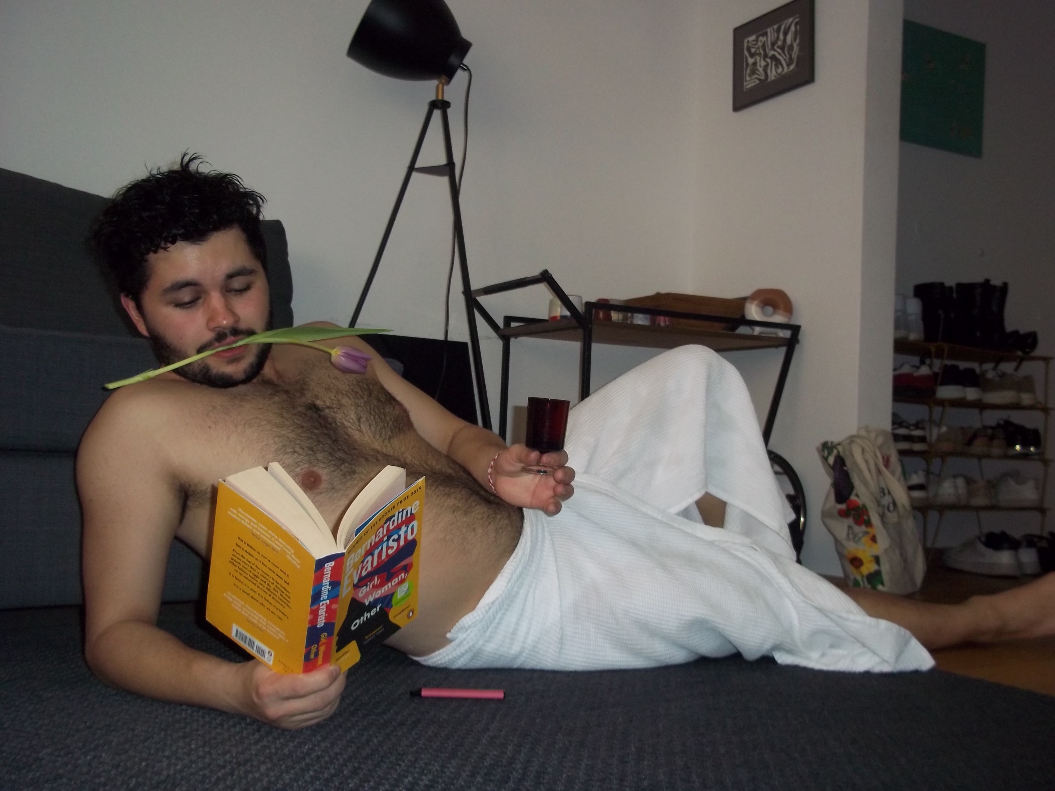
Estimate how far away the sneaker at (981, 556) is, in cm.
310.3
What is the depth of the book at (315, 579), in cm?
106.9
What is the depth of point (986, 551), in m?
3.053
